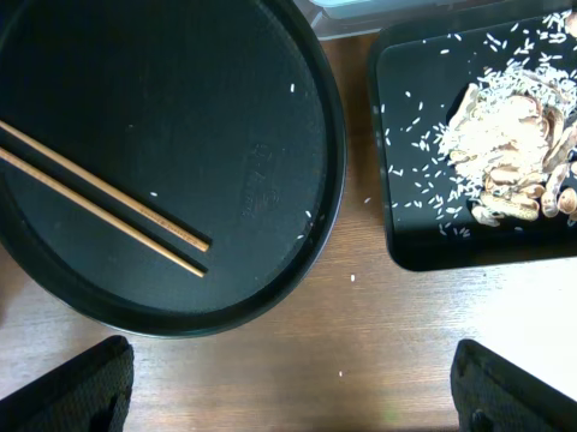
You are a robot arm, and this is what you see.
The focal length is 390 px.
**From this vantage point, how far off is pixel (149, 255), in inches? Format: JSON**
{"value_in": 15.4}

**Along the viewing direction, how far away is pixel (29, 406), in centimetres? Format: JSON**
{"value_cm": 6.1}

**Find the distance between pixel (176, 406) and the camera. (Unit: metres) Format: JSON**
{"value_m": 0.444}

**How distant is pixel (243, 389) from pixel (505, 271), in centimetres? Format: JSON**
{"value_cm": 29.0}

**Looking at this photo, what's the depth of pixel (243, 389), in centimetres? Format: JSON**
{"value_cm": 42.3}

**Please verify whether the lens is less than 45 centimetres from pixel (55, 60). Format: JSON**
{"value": true}

